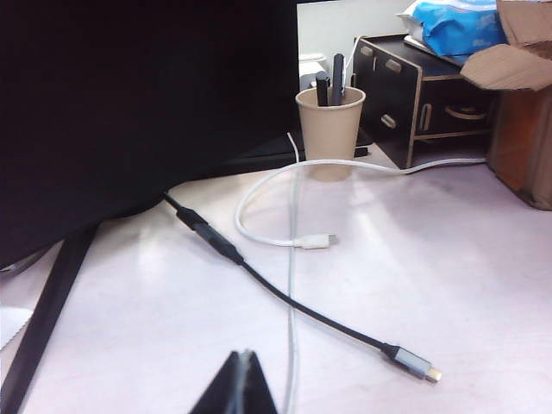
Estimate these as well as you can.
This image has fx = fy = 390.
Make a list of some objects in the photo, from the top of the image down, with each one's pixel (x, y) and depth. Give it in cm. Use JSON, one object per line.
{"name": "blue wipes package", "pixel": [448, 27], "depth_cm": 42.1}
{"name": "black pen", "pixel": [323, 81], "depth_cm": 38.2}
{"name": "black pen", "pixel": [338, 86], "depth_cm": 44.4}
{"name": "black computer monitor", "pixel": [106, 108], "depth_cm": 29.7}
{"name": "black wooden drawer organizer", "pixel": [418, 108], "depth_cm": 42.0}
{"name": "brown paper cup", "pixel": [329, 132], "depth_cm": 41.9}
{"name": "cardboard box", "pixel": [520, 153], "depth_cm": 40.1}
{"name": "black usb-c cable", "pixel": [418, 366], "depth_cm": 24.1}

